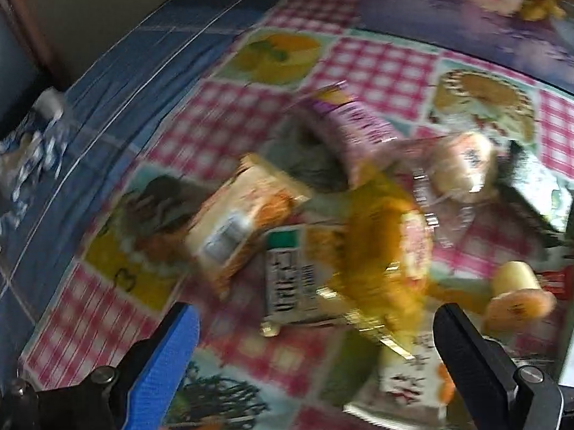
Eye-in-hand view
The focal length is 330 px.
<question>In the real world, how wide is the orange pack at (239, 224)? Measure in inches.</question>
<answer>1.8 inches wide.</answer>
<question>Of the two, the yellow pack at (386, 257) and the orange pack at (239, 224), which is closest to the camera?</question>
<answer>Closer: the yellow pack</answer>
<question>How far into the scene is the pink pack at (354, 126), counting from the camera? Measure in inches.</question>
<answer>9.9 inches or so.</answer>
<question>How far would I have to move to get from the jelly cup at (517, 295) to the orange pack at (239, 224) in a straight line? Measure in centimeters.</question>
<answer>About 18.8 centimeters.</answer>
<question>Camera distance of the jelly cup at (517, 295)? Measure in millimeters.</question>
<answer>Approximately 171 millimeters.</answer>
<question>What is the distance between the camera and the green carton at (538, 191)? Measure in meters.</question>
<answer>Estimated at 0.204 meters.</answer>
